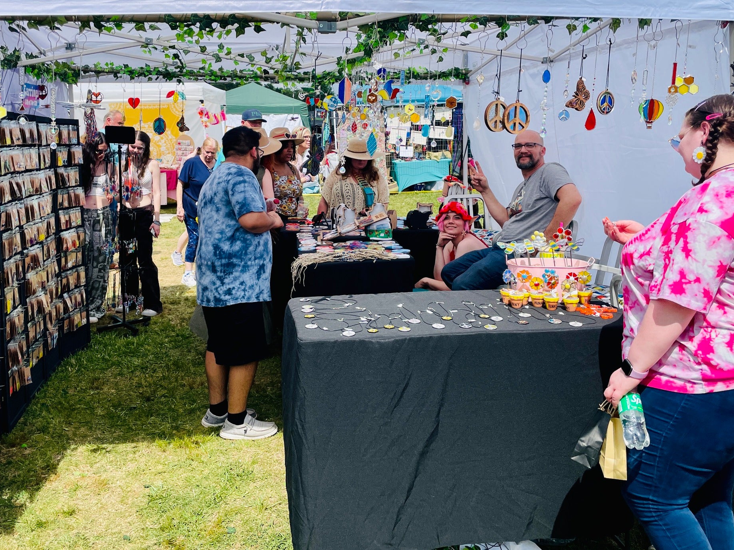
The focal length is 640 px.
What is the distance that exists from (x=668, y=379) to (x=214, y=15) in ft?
10.9

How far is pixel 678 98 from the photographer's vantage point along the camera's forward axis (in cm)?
434

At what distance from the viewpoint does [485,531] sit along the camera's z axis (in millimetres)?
2203

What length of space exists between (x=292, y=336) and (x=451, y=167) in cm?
932

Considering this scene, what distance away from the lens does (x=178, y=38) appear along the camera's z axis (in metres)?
4.65

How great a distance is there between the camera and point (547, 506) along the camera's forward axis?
222 cm

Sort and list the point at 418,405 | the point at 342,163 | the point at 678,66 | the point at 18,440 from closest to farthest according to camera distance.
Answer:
1. the point at 418,405
2. the point at 18,440
3. the point at 678,66
4. the point at 342,163

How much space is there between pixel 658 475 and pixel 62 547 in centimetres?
219

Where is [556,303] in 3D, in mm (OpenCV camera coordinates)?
(710, 107, 2378)

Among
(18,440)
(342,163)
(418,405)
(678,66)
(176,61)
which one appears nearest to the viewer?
(418,405)

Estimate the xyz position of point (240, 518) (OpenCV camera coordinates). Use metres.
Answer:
(-0.53, 1.02, 2.68)

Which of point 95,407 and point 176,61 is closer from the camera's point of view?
point 95,407

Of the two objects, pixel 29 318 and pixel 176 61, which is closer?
pixel 29 318

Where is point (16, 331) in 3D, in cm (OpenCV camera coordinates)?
(-187, 30, 342)

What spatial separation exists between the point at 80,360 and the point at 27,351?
101cm

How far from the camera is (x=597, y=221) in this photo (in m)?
5.73

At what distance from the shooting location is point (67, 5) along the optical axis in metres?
2.52

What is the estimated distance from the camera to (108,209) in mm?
5182

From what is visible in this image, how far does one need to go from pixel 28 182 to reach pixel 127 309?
7.45 ft

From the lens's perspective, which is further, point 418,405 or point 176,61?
point 176,61

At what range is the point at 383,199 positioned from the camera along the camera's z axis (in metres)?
5.09

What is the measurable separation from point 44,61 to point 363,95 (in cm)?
422

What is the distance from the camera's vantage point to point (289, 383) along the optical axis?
2266 millimetres
